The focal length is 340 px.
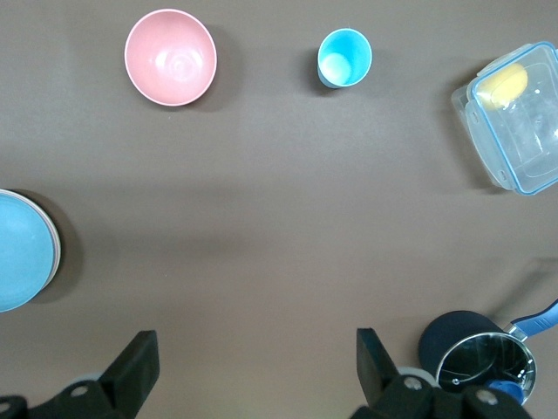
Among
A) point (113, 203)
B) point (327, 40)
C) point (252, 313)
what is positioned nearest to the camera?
point (327, 40)

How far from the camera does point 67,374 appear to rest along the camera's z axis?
638mm

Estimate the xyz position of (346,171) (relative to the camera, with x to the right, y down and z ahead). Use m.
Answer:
(0.113, -0.068, 0.584)

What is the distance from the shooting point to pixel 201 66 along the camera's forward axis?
1.765 feet

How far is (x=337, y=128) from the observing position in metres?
0.572

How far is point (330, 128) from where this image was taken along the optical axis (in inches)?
22.51

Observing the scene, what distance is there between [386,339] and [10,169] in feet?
2.419

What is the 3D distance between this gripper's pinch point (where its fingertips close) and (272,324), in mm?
489

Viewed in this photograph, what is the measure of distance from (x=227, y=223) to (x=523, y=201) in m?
0.530

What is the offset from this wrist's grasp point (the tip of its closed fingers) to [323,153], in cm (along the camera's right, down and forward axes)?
(8.3, -15.9, 41.5)

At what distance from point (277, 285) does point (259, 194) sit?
0.556 ft

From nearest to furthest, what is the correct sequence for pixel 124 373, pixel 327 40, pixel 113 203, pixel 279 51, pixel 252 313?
pixel 124 373
pixel 327 40
pixel 279 51
pixel 113 203
pixel 252 313

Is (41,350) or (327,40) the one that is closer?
(327,40)

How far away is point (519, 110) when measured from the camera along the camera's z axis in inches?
20.33

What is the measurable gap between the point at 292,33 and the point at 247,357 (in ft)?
1.905

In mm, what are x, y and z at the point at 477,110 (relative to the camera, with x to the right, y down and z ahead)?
(299, -153, 510)

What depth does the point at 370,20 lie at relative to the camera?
1.784ft

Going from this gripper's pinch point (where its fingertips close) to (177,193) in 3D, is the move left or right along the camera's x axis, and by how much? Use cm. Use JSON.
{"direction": "left", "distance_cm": 16.9}

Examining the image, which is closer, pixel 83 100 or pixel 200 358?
pixel 83 100

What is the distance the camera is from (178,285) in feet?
2.011

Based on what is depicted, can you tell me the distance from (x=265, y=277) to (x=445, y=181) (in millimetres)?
361

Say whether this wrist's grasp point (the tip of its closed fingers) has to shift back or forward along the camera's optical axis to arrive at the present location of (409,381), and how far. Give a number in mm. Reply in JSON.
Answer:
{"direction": "back", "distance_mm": 60}

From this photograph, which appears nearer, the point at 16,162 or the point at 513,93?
the point at 513,93

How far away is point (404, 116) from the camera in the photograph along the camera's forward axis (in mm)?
571

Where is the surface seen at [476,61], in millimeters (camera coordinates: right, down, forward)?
(326, -249, 557)

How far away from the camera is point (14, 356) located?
0.629 metres

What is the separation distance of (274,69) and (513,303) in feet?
2.005
